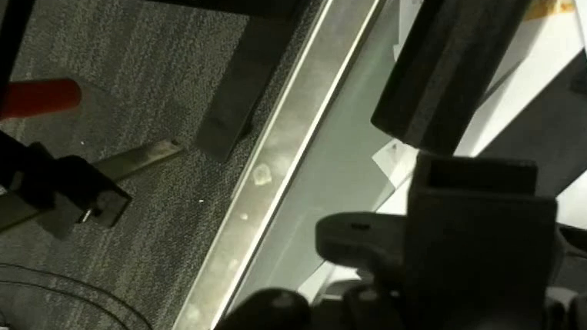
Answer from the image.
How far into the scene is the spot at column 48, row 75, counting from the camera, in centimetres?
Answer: ~110.7 cm
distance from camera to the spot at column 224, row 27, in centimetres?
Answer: ~100.4 cm
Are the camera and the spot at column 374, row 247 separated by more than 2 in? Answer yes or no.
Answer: yes
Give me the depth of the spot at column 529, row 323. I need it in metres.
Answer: ~0.116 m
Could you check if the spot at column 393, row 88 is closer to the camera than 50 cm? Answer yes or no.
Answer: yes
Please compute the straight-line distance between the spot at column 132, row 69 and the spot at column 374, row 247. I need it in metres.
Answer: ~0.990 m
